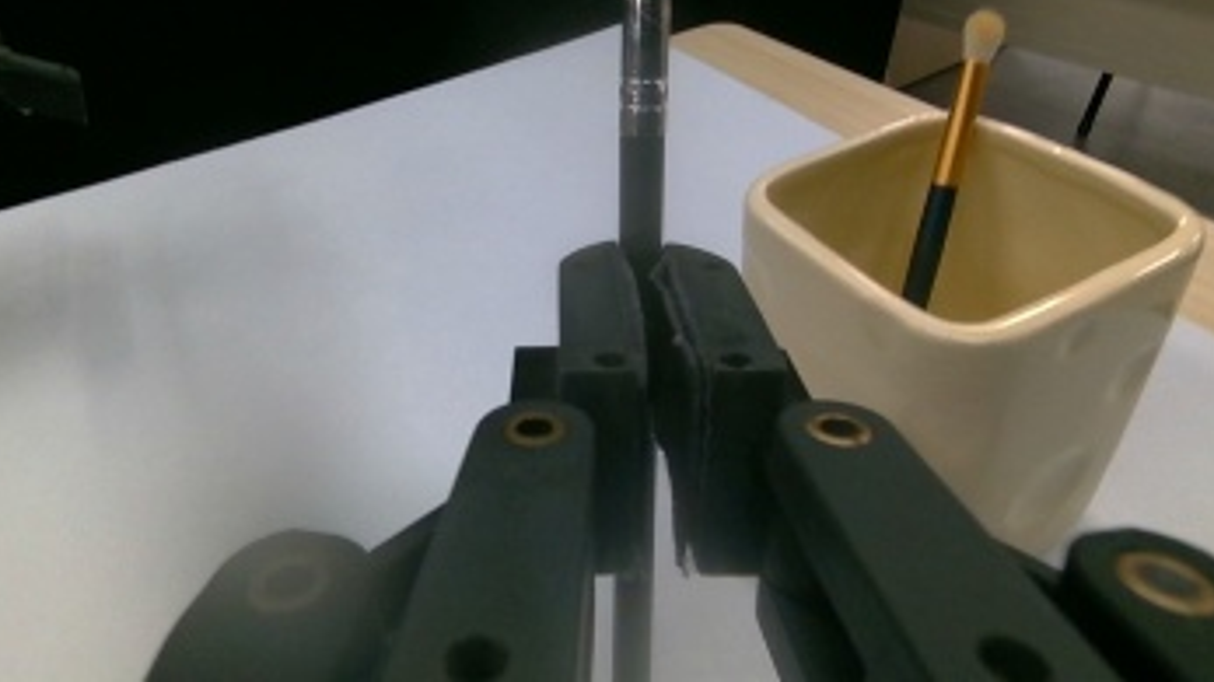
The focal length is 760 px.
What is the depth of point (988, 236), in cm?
22.4
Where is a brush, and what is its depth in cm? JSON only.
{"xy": [984, 26], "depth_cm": 20.4}
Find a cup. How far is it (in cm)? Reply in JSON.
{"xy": [1002, 375], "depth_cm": 15.4}
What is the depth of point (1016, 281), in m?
0.222
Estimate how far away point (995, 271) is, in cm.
22.7
